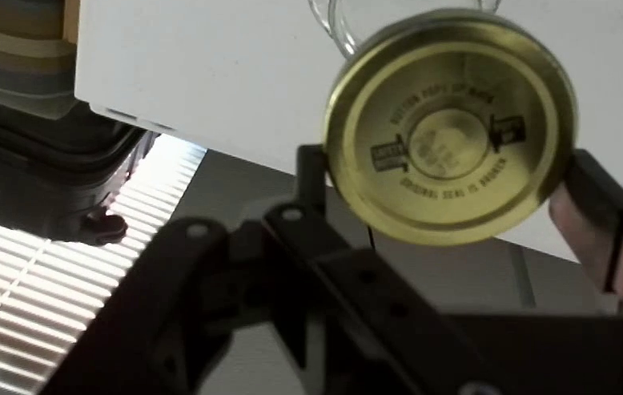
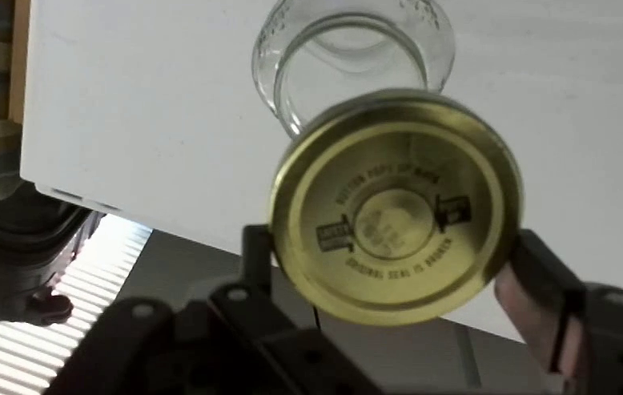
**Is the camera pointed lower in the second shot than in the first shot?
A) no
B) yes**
A

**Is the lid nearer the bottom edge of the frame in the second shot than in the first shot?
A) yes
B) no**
A

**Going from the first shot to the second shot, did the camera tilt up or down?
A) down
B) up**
B

